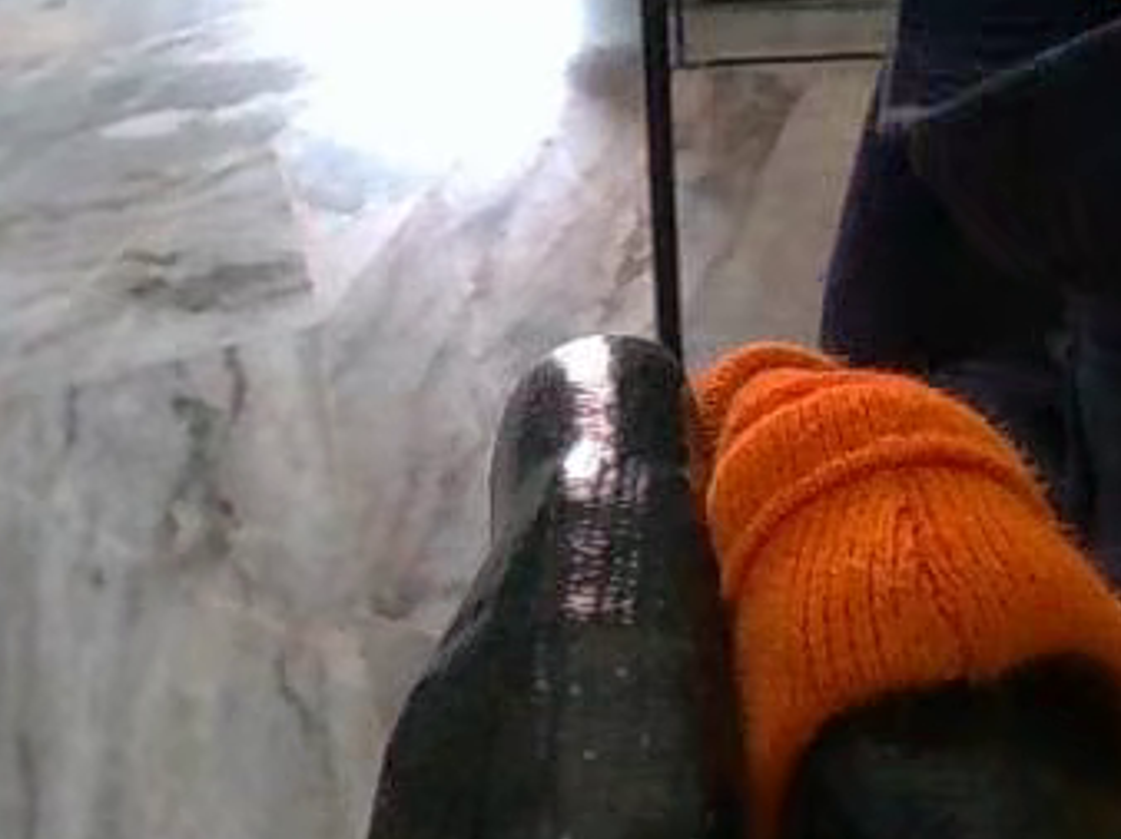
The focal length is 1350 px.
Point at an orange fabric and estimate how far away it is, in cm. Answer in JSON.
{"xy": [897, 535], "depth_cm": 6.2}
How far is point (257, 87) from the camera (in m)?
1.486
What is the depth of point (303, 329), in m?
1.198
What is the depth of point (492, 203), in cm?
131.9
